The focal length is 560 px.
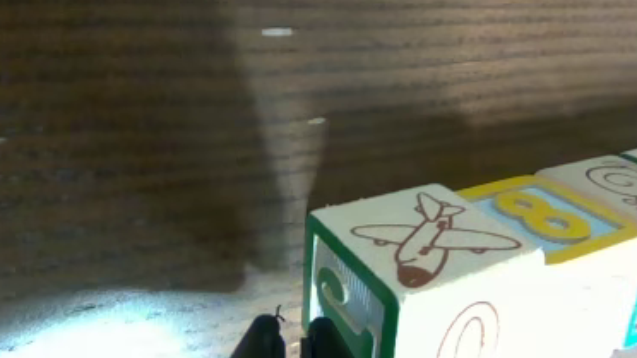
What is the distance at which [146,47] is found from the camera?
0.264 feet

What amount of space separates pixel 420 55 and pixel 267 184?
38 millimetres

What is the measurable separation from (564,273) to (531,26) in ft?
0.17

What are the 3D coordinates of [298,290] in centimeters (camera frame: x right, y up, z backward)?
(-0.4, -2.2, -11.4)

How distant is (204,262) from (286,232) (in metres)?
0.02

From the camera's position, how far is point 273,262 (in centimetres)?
10.8

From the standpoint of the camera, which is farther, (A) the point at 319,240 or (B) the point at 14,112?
(A) the point at 319,240

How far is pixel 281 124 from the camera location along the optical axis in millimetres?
97

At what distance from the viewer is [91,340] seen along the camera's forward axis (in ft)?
0.31

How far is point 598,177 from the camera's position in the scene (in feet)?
0.43

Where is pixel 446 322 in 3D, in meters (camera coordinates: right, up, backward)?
(0.019, -0.022, -0.087)

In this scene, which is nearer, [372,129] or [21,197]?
[21,197]

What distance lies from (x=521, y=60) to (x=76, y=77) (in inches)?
3.54

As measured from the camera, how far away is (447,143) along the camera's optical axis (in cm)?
11.9

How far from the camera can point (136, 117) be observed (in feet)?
0.27

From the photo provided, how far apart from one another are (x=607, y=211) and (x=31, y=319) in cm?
10.9

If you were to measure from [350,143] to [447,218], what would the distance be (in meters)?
0.02

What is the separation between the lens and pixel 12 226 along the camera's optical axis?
81 millimetres

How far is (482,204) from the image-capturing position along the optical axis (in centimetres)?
11.4

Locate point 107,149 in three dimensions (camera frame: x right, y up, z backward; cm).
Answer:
(-3.2, 0.4, -8.3)

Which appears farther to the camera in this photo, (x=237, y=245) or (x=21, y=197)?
(x=237, y=245)
